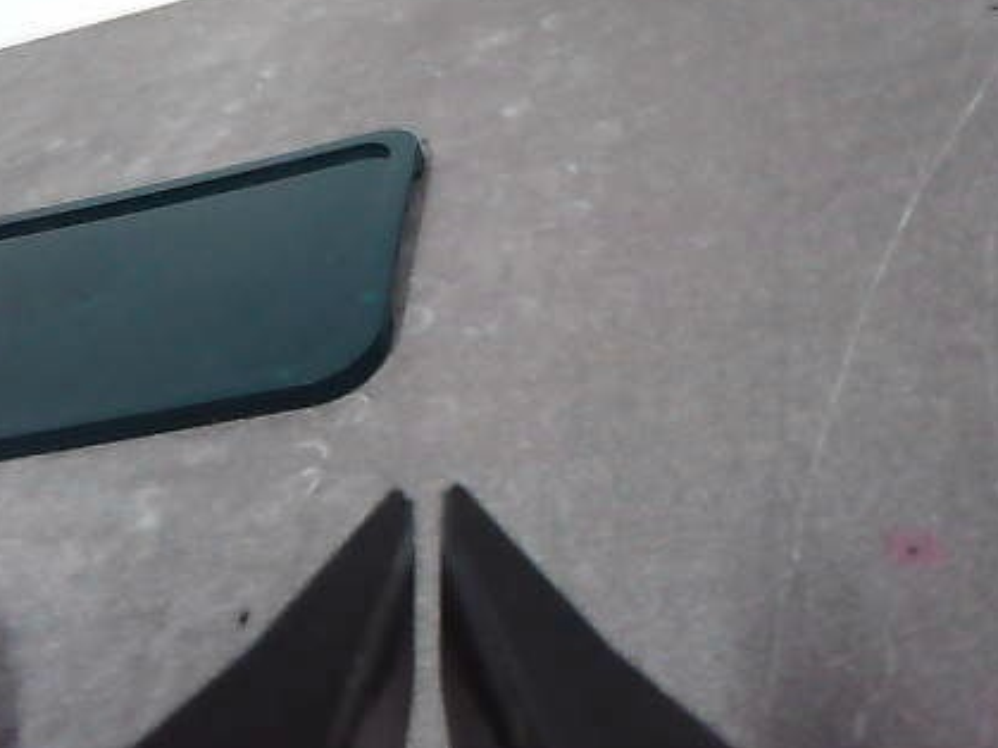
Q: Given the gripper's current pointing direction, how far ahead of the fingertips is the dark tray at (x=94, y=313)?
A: 27 centimeters
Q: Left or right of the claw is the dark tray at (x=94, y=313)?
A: Left
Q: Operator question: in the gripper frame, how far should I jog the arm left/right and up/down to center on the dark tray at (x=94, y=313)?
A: 13 centimeters to the left, 9 centimeters down
